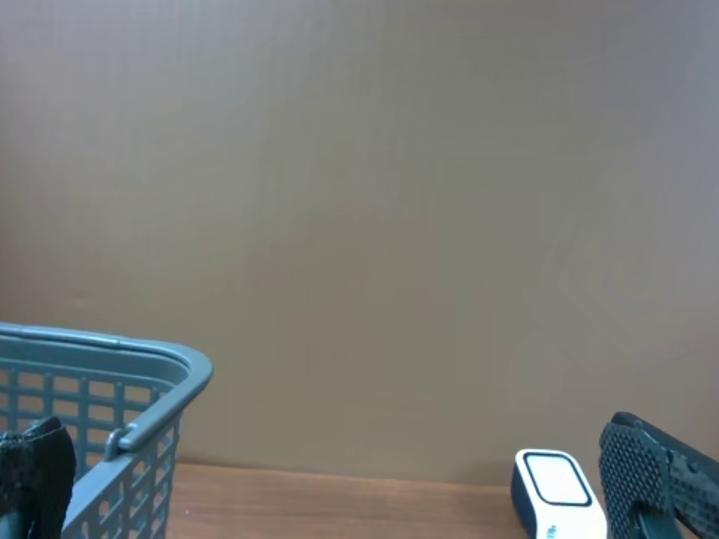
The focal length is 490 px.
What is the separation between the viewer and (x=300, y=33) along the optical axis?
0.63m

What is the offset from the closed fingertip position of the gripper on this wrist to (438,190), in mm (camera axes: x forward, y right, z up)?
(571, 110, 141)

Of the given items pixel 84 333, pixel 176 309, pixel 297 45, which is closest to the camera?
pixel 84 333

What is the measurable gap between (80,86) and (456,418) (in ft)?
2.30

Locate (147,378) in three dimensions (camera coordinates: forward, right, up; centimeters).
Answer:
(43.2, -19.1, -9.8)

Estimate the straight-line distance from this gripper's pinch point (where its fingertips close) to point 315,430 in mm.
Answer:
671

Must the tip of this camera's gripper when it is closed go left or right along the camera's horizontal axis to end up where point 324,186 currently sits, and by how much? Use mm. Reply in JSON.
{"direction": "left", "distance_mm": 45}

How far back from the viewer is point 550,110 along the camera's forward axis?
65.0 cm

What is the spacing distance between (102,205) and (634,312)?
2.515 feet

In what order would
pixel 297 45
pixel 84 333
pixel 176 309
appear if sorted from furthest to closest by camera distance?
pixel 176 309 > pixel 297 45 > pixel 84 333

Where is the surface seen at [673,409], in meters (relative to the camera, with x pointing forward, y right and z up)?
(0.732, 0.471, -0.210)

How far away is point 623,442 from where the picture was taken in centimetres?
8.3

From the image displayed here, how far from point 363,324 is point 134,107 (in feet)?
1.41

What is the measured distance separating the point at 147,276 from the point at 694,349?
0.80 m

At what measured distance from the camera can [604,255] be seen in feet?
2.25

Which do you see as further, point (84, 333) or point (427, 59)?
point (427, 59)

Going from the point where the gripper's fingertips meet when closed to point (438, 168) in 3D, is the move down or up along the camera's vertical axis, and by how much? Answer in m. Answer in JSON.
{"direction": "up", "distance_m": 0.171}

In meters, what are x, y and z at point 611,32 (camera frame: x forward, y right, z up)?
(0.635, 0.328, 0.309)

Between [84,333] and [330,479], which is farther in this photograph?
[330,479]

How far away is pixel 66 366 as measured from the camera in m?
0.44

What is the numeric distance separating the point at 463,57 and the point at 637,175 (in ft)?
0.94

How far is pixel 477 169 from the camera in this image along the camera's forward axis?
0.66 metres

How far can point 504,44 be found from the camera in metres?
0.64

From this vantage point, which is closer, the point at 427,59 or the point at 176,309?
the point at 427,59

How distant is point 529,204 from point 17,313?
746 mm

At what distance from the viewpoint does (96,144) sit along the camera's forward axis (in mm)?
647

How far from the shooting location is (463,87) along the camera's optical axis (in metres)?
0.64
